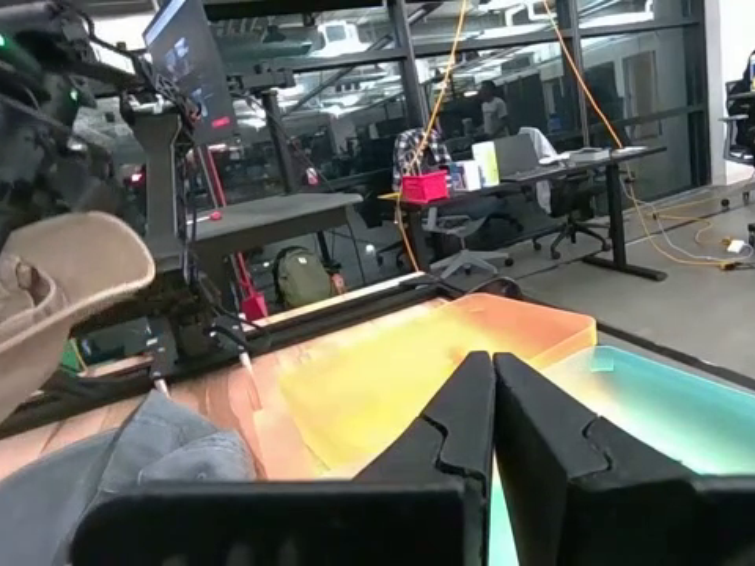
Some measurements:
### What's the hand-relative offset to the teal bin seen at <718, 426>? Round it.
7 inches to the right, 6 inches down and 8 inches forward in the gripper frame.

